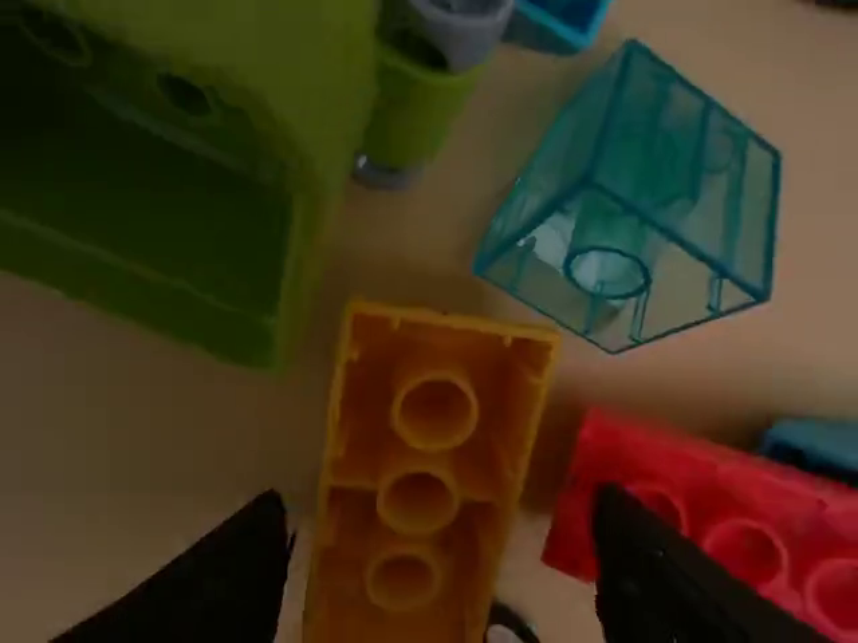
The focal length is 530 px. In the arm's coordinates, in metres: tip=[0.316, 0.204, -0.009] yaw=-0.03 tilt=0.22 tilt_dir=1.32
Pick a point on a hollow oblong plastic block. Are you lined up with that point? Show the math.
Hollow oblong plastic block: pixel (417, 501)
Where the gripper would land: (443, 516)
Error right in the image ≈ -0.004 m
Error up in the image ≈ 0.009 m
Image right, in the arm's axes = (cos(yaw), sin(yaw)) = (cos(-0.03), sin(-0.03)) = (1.000, -0.030)
Image up, in the arm's axes = (-sin(yaw), cos(yaw)) = (0.030, 1.000)
Move = error right × image right + error up × image up = -0.004 × (1.000, -0.030) + 0.009 × (0.030, 1.000) = (-0.004, 0.009) m
Goal = tip + move = (0.316, 0.204) + (-0.004, 0.009) = (0.312, 0.213) m
Length of the move = √((-0.004)² + 0.009²) = 0.010 m
Lined up (within 0.02 m)? 0.010 < 0.02, so yes
